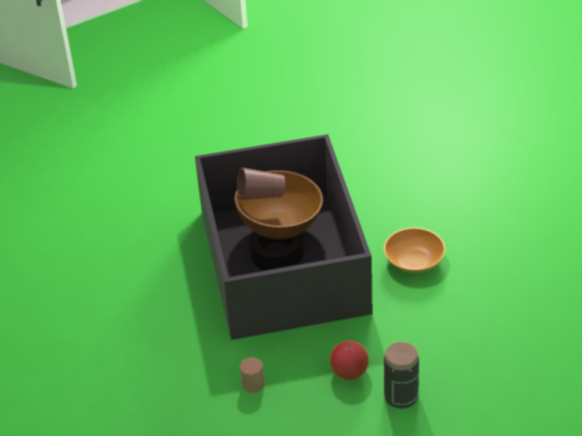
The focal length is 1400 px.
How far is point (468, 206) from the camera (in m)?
3.14
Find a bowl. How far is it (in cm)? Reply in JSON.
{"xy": [414, 250], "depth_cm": 303.6}
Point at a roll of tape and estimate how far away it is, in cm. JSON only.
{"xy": [275, 257], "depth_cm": 297.6}
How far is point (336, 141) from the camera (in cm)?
333.0
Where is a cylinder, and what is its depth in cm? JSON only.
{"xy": [252, 375], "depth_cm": 272.9}
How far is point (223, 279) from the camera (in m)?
2.77
